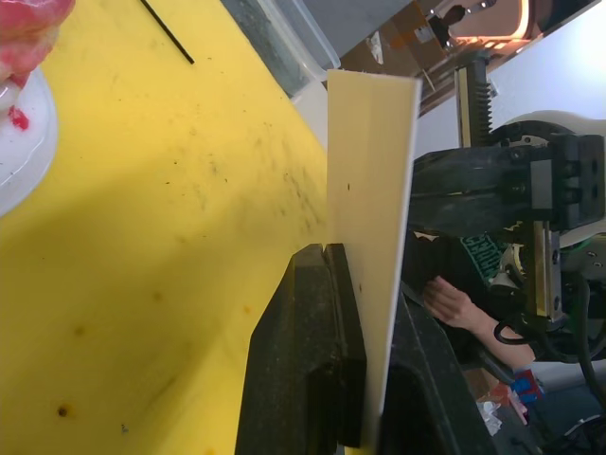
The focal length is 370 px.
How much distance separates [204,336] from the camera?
0.159m

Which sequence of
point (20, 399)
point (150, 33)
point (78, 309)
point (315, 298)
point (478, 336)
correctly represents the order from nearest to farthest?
point (315, 298) < point (20, 399) < point (78, 309) < point (150, 33) < point (478, 336)

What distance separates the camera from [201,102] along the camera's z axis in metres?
0.246

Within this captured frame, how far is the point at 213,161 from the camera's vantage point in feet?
0.744

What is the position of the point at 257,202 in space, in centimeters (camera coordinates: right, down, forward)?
(-3.1, -1.7, 24.6)

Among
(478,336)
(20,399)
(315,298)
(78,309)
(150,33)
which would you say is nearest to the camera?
(315,298)

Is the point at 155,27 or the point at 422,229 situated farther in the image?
the point at 155,27

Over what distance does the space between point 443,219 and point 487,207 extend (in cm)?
2.2

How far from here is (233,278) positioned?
7.57 inches

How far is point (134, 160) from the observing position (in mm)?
174

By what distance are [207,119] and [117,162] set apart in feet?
0.294

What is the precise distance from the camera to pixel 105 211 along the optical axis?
0.148 meters

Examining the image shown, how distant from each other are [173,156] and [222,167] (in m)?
0.038

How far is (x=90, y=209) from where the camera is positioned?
14.4cm

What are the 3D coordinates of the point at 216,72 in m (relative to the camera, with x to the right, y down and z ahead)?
(-0.067, -0.119, 0.285)

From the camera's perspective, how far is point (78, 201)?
14.2cm

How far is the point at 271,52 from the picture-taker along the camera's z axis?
0.386 m

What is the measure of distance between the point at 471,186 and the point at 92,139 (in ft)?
0.507

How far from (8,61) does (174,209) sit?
0.310ft

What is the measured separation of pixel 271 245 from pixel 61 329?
0.134 meters

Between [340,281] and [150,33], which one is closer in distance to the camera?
[340,281]

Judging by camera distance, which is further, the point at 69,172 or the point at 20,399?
the point at 69,172

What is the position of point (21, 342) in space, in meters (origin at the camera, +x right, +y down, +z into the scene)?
(-0.081, 0.033, 0.106)
